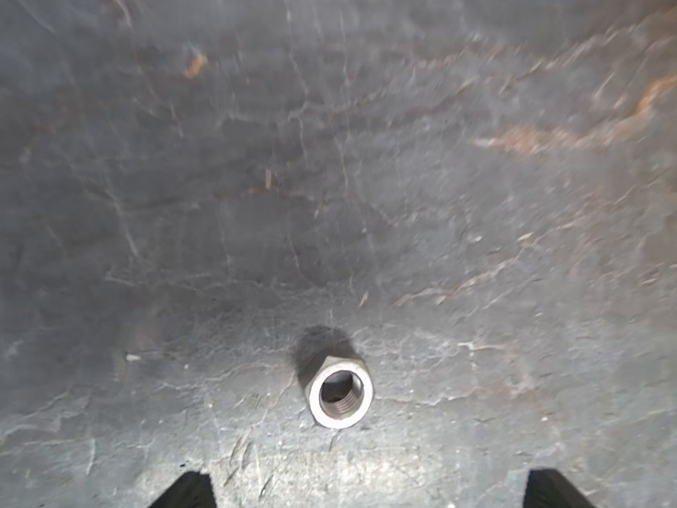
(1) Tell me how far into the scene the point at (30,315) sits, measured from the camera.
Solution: Its depth is about 12.3 centimetres.
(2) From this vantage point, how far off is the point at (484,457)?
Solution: Maybe 16.9 centimetres.
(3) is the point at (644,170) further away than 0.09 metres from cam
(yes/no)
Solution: Yes.
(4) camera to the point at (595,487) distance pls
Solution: I'd say 18.7 centimetres.
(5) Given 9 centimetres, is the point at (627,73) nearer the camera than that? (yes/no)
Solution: No.
